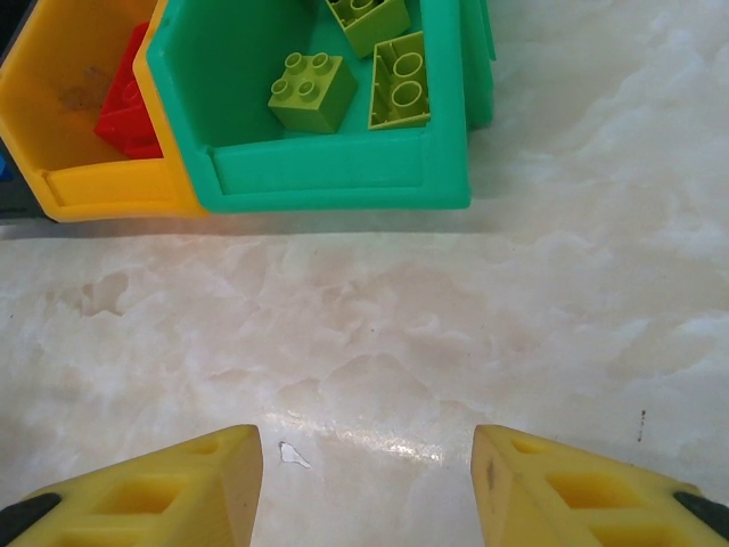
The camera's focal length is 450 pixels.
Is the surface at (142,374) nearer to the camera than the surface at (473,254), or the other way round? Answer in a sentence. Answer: The nearer one is the surface at (473,254).
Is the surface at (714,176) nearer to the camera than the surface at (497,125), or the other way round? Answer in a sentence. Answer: The nearer one is the surface at (714,176).
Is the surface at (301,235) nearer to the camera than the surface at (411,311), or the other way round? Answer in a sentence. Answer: The nearer one is the surface at (411,311).
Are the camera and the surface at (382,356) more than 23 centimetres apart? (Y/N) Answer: N.
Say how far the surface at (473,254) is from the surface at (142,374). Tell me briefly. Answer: Just about 17.4 centimetres.
